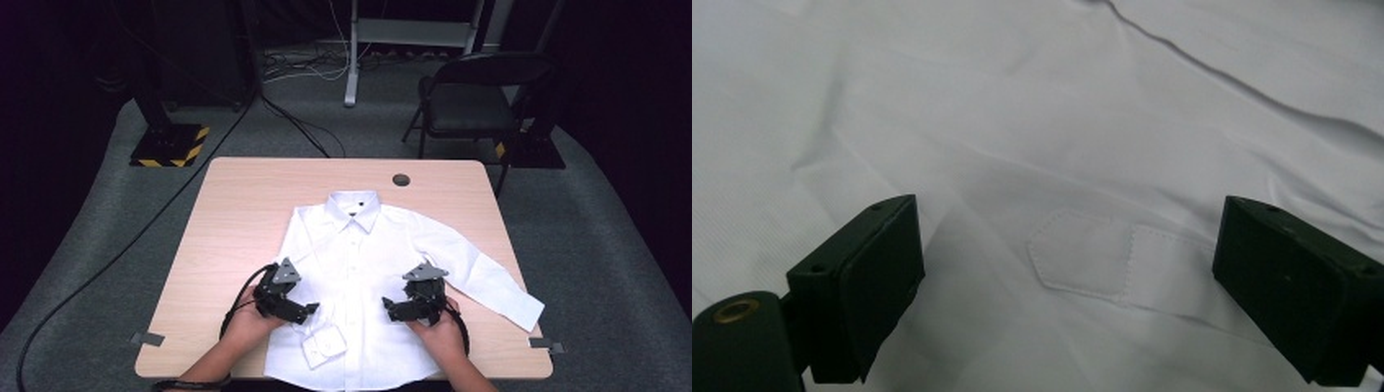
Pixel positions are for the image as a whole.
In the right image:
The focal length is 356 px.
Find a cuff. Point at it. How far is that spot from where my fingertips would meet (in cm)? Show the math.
Where the fingertips would meet: at (1067, 219), depth ≈ 11.4 cm
Cuff: at (1117, 264), depth ≈ 10.3 cm
Ahead = object depth − fingertip depth = 10.3 − 11.4 = -1.1 cm
Right of the fingertips ≈ 1.3 cm
Down from the fingertips ≈ 1.2 cm
Distance = √(ahead² + right² + down²) = √((-1.1)² + 1.3² + 1.2²) = 2.1 cm
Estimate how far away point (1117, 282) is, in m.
0.10
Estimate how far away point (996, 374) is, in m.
0.09
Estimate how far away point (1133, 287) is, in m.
0.10
